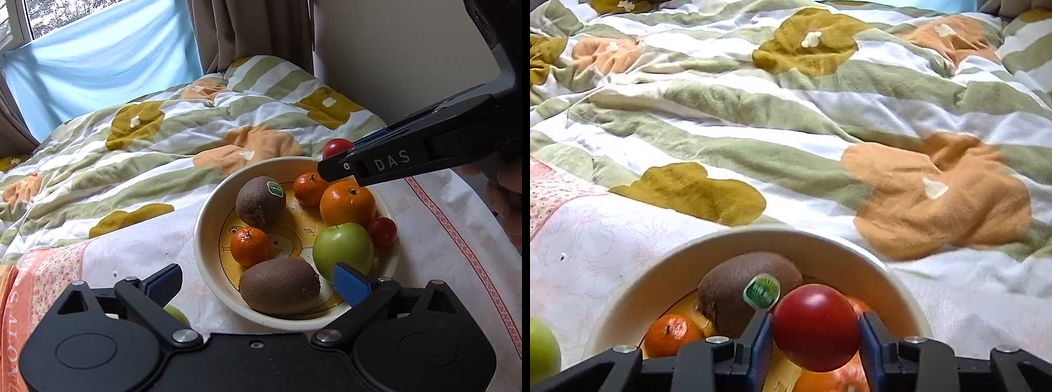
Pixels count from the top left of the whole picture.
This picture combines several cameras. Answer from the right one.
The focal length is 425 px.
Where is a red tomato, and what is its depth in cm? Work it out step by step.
Position in the image: (816, 335)
Opposite edges: (786, 294), (849, 361)
Size in the image = sqrt((849 - 786)^2 + (361 - 294)^2) = 92 px
Physical size: about 3.0 cm
Distance = focal length * physical size / size in the image = 425 * 3.0 / 92 = 13.9 cm
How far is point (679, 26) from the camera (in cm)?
112.2
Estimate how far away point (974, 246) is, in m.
0.52
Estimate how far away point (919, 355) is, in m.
0.09
